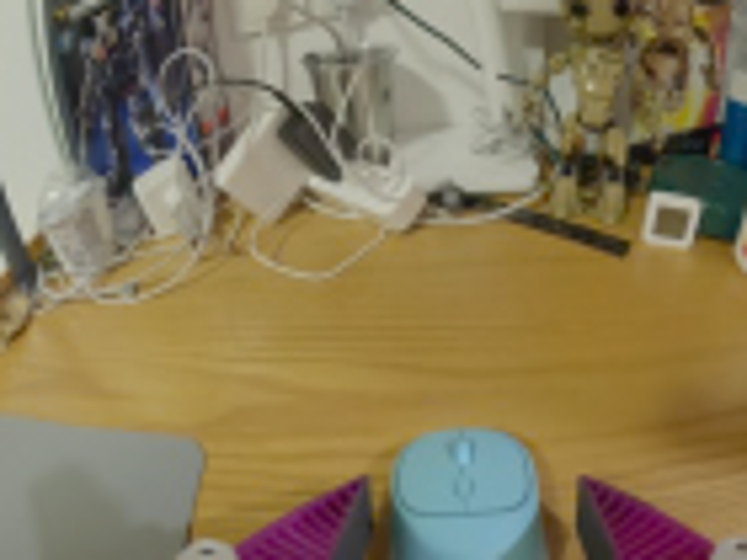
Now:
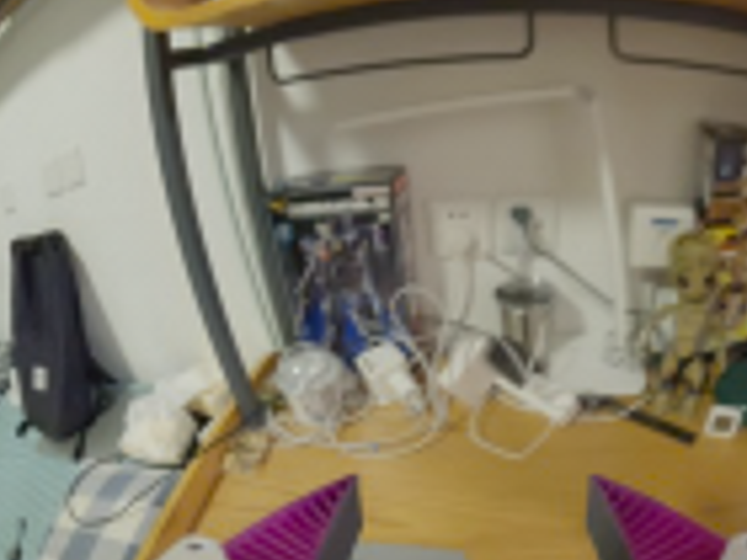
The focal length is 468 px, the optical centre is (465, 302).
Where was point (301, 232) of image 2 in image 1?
[81, 35]
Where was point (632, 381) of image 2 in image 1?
[517, 173]
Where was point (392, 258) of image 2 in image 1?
[172, 36]
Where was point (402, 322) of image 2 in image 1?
[190, 123]
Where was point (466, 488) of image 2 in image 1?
[232, 331]
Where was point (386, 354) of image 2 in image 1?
[167, 167]
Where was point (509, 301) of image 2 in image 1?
[322, 64]
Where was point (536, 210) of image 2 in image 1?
out of view
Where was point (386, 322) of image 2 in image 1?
[170, 127]
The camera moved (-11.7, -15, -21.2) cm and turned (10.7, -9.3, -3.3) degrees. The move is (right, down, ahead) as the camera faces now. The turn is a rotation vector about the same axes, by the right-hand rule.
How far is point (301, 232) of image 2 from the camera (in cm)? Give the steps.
In image 1: (81, 35)
Lens distortion: too large to triangulate
Estimated depth ≈ 61.8 cm
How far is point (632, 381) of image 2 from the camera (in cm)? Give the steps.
In image 1: (517, 173)
Lens distortion: too large to triangulate
Estimated depth ≈ 64.1 cm
